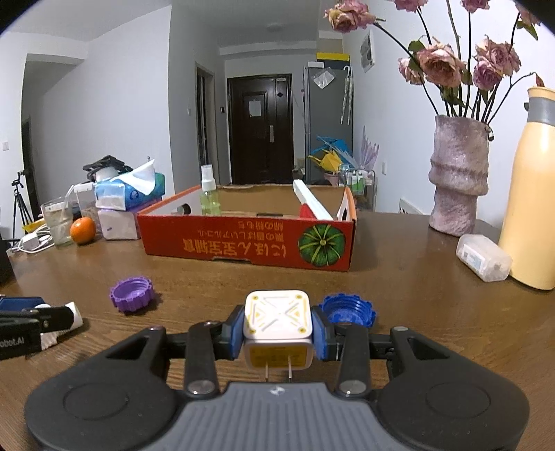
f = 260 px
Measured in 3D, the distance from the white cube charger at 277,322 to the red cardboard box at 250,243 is 22.0 cm.
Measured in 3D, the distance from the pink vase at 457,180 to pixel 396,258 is 21.8 cm.
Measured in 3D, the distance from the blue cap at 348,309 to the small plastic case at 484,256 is 23.2 cm.
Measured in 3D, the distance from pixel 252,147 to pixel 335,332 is 480.4 cm.
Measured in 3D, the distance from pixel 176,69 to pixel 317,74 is 162.7 cm.
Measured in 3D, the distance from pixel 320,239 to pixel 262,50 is 478.6 cm.
